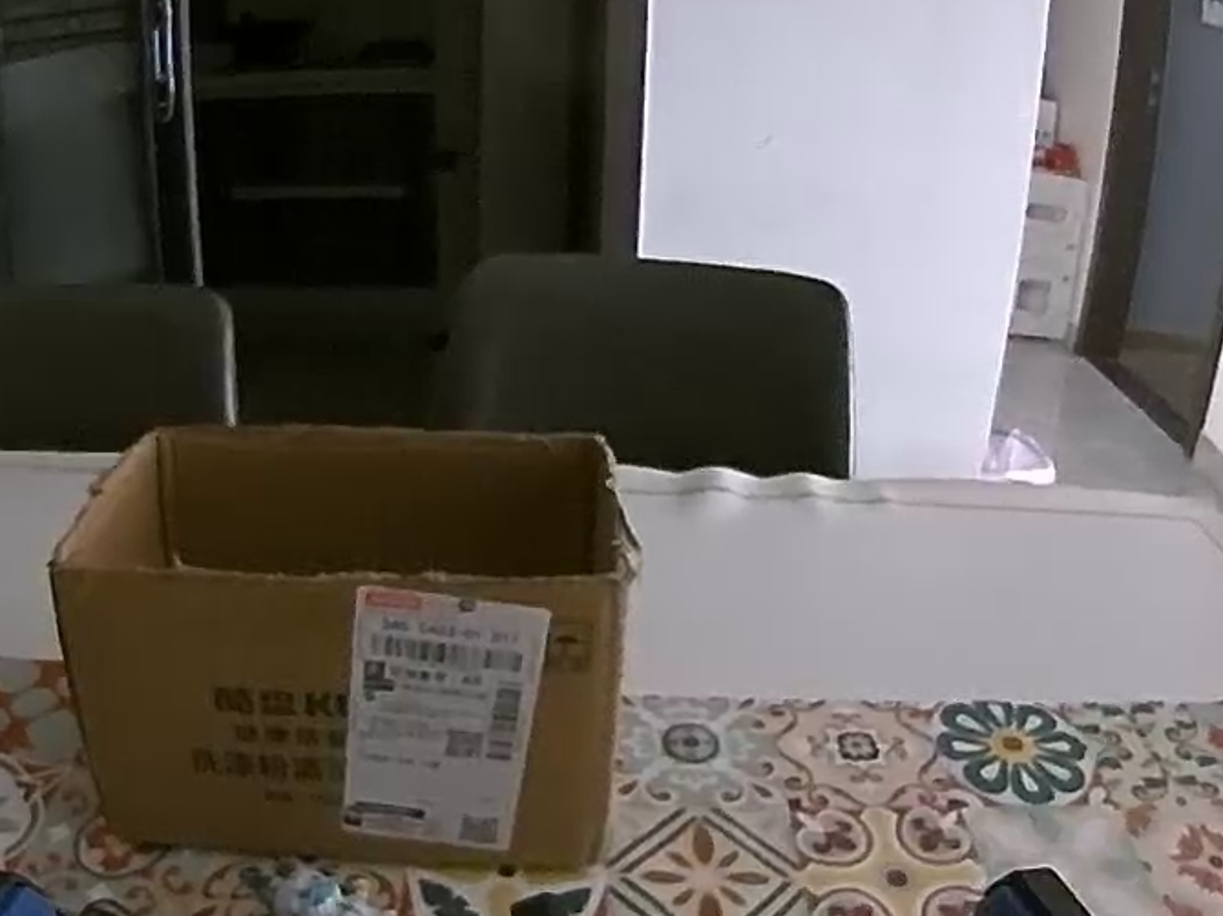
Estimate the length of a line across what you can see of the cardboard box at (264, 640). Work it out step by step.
True size ≈ 22.9 cm
Edge pixels: (62, 633), (622, 654)
Size in the image = √((622 - 62)² + (654 - 633)²) = 560 px
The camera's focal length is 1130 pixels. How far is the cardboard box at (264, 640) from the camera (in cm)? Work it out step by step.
Distance from the camera = focal length · true size / size in the image = 1130 · 22.9 / 560 = 46.2 cm
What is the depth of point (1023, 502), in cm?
84.6
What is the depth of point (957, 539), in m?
0.79
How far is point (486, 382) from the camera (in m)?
1.04
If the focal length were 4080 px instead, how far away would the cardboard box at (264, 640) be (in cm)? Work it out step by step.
Distance from the camera = focal length · true size / size in the image = 4080 · 22.9 / 560 = 166.8 cm
